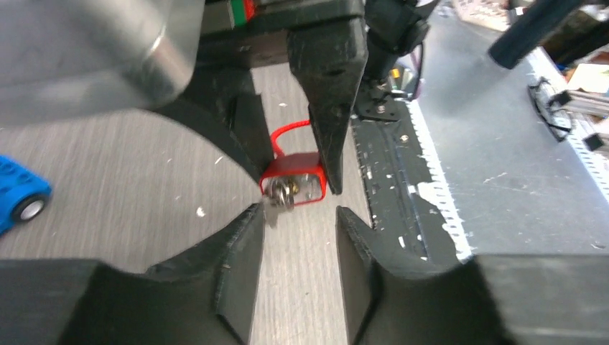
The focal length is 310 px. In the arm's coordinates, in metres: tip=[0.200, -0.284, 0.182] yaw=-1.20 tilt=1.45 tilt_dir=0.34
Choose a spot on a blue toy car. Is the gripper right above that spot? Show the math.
Blue toy car: pixel (26, 190)
Where the gripper would land: (253, 289)
Error right in the image ≈ -0.193 m
Error up in the image ≈ 0.057 m
Image right, in the arm's axes = (cos(yaw), sin(yaw)) = (cos(-1.20), sin(-1.20)) = (0.362, -0.932)
Image up, in the arm's axes = (-sin(yaw), cos(yaw)) = (0.932, 0.362)
Move = error right * image right + error up * image up = -0.193 * (0.362, -0.932) + 0.057 * (0.932, 0.362) = (-0.017, 0.201) m
Target = tip + move = (0.200, -0.284) + (-0.017, 0.201) = (0.183, -0.083) m
Distance to move = sqrt((-0.017)^2 + 0.201^2) = 0.202 m
Lined up (within 0.02 m)? 0.202 >= 0.02, so no
